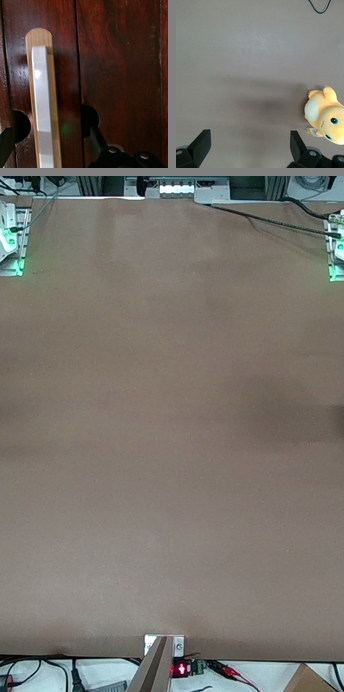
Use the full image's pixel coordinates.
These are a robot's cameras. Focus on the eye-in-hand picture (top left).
[request] Should you shift left or right to be lined up with the pale wood strip @ (39, 37)?
[reply] left
[request] Determine how far the end effector tips are from the white bar handle @ (42, 108).
[reply] 2.9 cm
[request] End effector frame, image vertical: up or down toward the pale wood strip @ (39, 37)?
[reply] up
[request] camera to the pale wood strip @ (39, 37) distance pls
[reply] 16.5 cm
